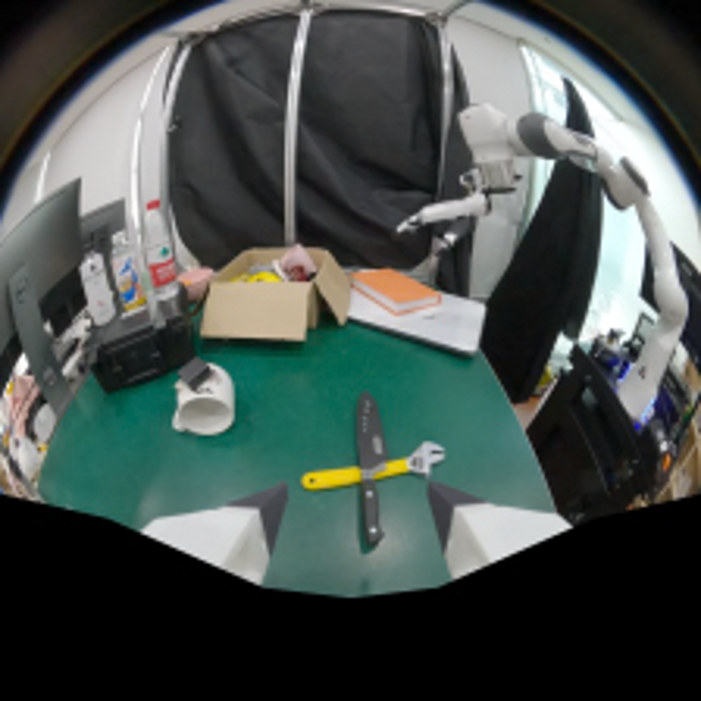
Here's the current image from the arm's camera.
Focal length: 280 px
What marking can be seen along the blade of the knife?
A row of small light marks
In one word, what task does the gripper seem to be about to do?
Grasping
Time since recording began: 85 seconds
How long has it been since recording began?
It has been 85 seconds since recording began.
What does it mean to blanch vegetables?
Boil briefly, then cool in ice water
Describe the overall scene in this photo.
A wide fisheye view shows a table with a knife, an adjustable wrench, a mug lying on its side, an open cardboard box and a book on it. A white robot arm stands on the right, and black curtains hang behind the table. Two gripper fingers reach in from the bottom of the view.
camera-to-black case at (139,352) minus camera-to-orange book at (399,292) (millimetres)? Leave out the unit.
-297
